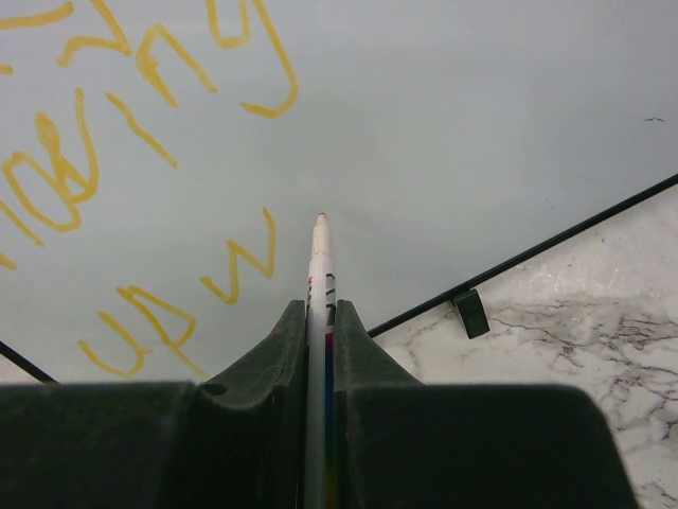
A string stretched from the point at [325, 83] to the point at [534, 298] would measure 172 mm.
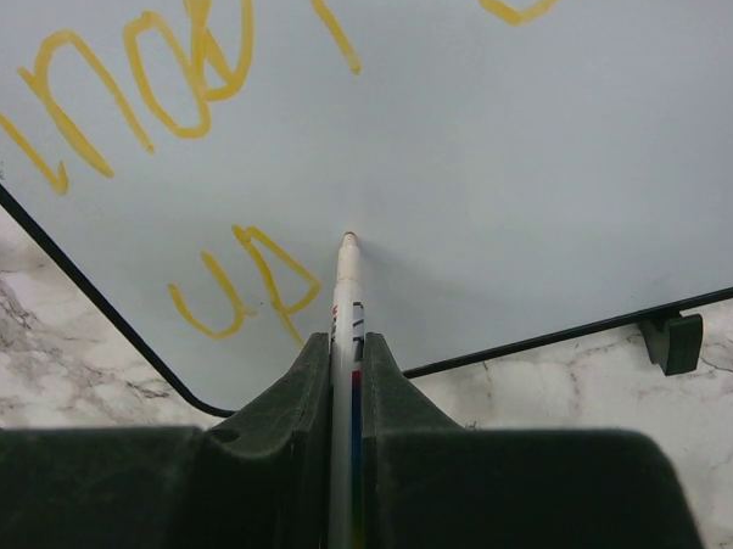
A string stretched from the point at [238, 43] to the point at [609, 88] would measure 116 mm.
